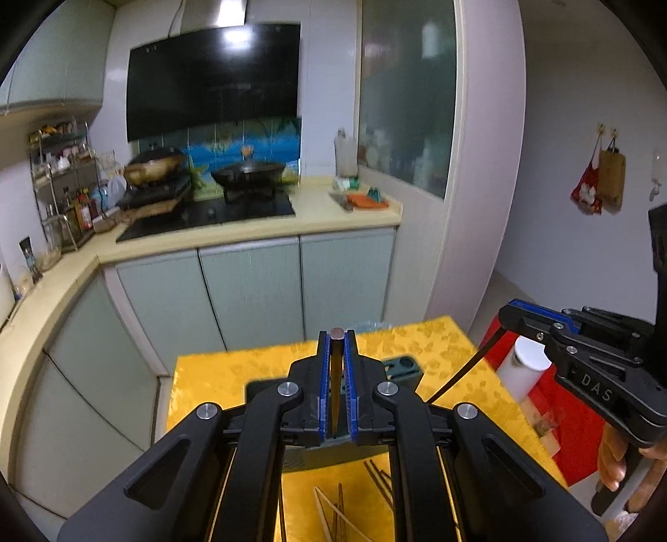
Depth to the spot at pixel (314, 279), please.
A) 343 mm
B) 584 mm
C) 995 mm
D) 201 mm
C
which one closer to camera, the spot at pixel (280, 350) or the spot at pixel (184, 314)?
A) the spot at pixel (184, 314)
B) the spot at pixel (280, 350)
B
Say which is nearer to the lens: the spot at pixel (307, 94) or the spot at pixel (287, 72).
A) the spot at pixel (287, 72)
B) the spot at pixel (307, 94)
A
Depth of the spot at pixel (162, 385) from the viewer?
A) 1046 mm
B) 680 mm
A
